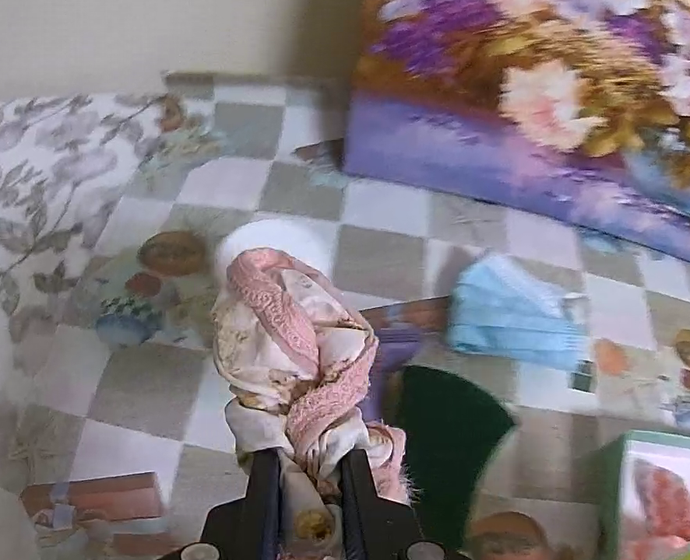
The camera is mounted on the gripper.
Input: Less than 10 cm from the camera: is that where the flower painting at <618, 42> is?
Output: No
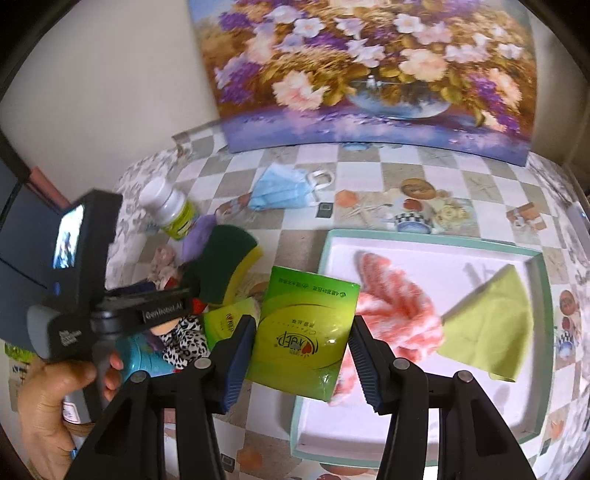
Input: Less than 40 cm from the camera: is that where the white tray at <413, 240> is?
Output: Yes
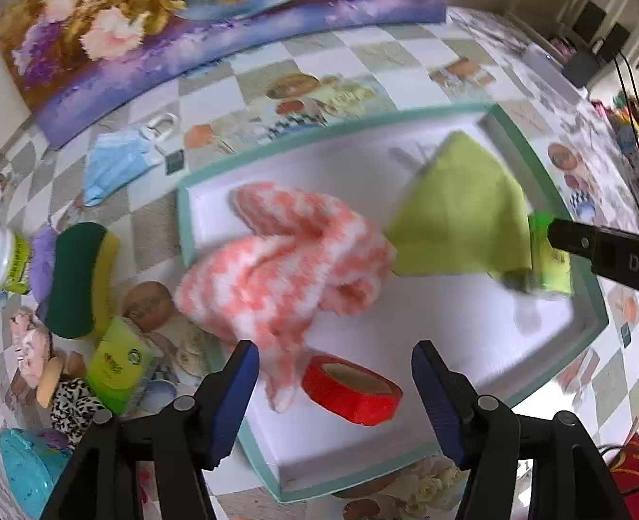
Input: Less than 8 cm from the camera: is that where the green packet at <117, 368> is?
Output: No
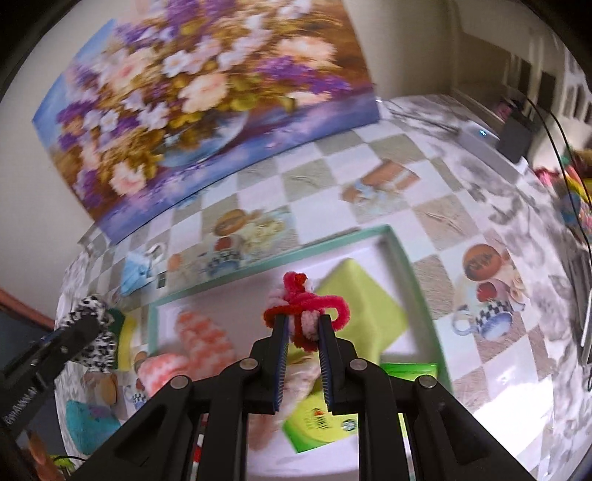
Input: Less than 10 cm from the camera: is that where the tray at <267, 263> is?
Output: No
